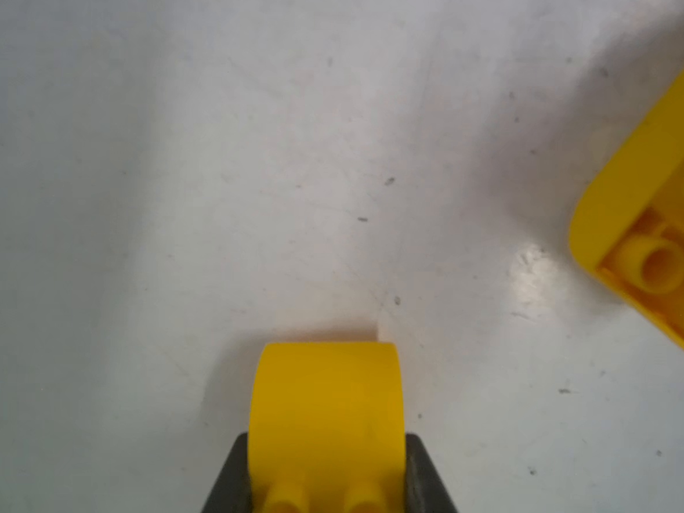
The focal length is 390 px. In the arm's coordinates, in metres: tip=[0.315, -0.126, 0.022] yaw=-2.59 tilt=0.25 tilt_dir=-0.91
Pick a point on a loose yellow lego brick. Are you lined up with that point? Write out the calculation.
Loose yellow lego brick: at (327, 405)
Spot straight below the gripper: (334, 453)
Offset right in the image ~ -0.001 m
Offset up in the image ~ 0.024 m
Image right, in the arm's axes = (cos(yaw), sin(yaw)) = (cos(-2.59), sin(-2.59)) = (-0.852, -0.524)
Image up, in the arm's axes = (-sin(yaw), cos(yaw)) = (0.524, -0.852)
Move = offset right * image right + offset up * image up = -0.001 * (-0.852, -0.524) + 0.024 * (0.524, -0.852) = (0.013, -0.020) m
Target = tip + move = (0.315, -0.126) + (0.013, -0.020) = (0.328, -0.146) m
Distance to move = sqrt(0.013**2 + (-0.020)**2) = 0.024 m
Lined up (within 0.02 m)? 0.024 >= 0.02, so no
